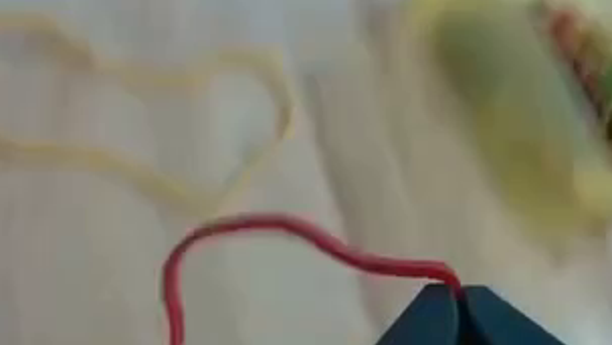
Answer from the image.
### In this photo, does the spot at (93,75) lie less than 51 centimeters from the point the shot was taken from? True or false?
true

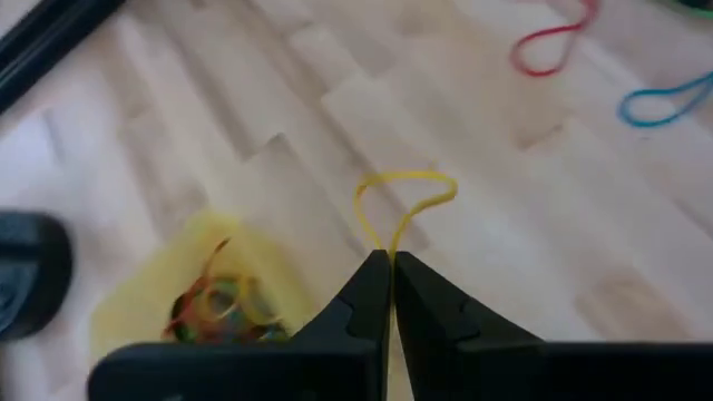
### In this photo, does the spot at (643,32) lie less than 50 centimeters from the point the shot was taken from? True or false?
true

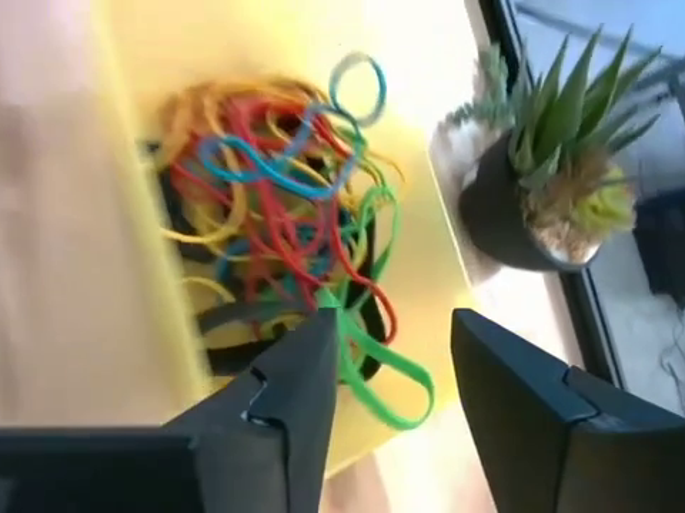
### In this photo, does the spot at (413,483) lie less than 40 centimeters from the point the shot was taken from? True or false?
true

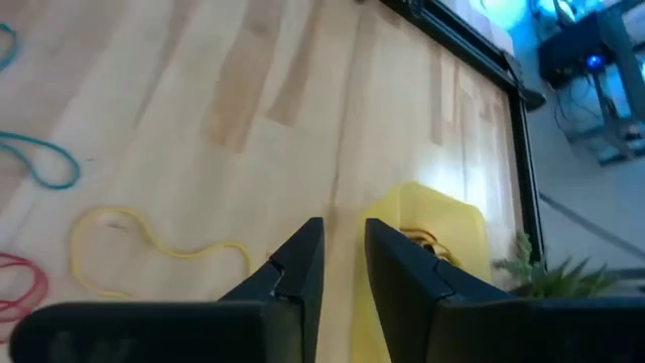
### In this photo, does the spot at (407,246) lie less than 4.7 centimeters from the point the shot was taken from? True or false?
false

